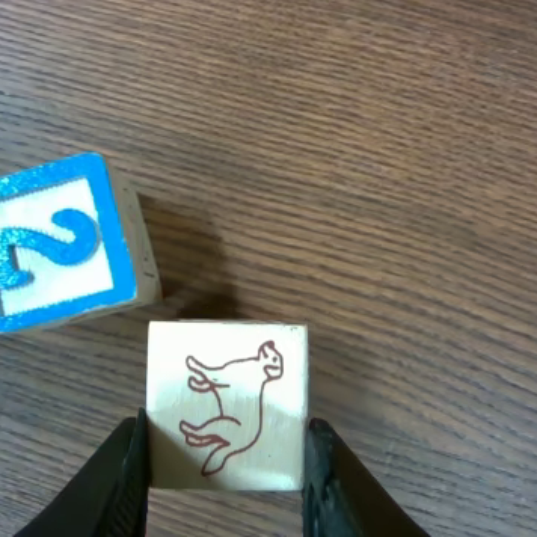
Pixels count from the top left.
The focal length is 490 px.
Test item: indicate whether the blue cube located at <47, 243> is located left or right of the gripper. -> Left.
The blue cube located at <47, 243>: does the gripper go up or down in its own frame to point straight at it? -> Up.
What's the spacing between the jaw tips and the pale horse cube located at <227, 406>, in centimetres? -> 1.1 centimetres.
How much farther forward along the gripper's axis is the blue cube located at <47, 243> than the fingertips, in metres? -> 0.013 metres.
